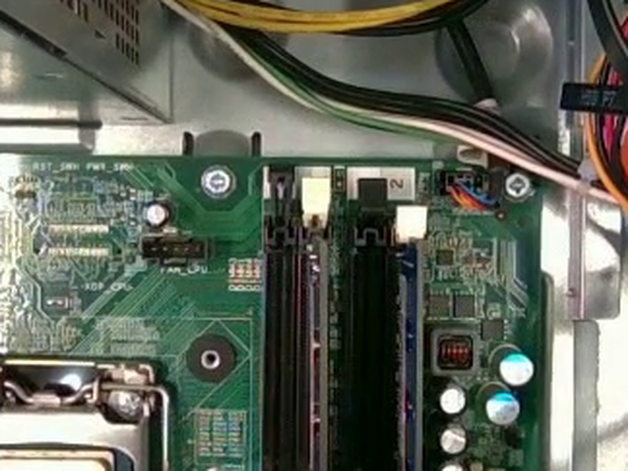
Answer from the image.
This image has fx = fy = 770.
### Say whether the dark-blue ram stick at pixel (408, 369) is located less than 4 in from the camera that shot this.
no

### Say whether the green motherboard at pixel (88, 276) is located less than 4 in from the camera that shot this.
no

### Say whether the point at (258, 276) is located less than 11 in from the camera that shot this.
yes

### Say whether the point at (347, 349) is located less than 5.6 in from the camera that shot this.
no

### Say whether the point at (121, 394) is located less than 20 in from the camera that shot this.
yes

